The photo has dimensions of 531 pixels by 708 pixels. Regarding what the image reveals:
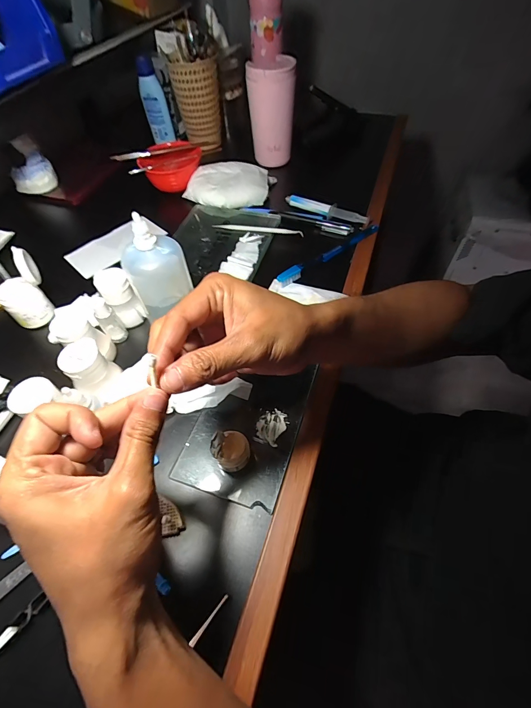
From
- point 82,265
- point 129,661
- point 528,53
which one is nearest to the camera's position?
point 129,661

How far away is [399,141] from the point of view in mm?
864

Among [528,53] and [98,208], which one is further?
[528,53]

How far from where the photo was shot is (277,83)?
1.716 ft

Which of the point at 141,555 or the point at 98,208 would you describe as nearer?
the point at 141,555

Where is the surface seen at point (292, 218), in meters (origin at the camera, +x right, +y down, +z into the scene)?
(0.043, -0.215, 0.536)

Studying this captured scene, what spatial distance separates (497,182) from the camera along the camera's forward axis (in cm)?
103.0

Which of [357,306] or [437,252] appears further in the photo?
[437,252]

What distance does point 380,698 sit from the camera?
0.387 m

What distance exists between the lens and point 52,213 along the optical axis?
644mm

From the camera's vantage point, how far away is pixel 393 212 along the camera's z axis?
1.123 metres

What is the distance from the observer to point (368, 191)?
3.338 ft

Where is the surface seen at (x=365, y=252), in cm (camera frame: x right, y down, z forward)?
(14.5, -14.6, 48.7)

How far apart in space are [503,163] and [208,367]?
118.8cm

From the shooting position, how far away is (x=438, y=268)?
1.327 m

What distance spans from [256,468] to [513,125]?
3.631 feet

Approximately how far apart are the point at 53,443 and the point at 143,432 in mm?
49

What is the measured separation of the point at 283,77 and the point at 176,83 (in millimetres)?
217

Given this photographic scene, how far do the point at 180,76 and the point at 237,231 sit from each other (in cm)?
32.4

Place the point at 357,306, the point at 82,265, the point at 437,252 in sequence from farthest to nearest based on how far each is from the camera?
the point at 437,252 > the point at 82,265 > the point at 357,306

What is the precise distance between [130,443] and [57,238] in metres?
0.688

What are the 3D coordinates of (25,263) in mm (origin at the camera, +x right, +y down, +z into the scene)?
(-279, -105, 392)

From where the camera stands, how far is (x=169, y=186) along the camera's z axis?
1.925 feet
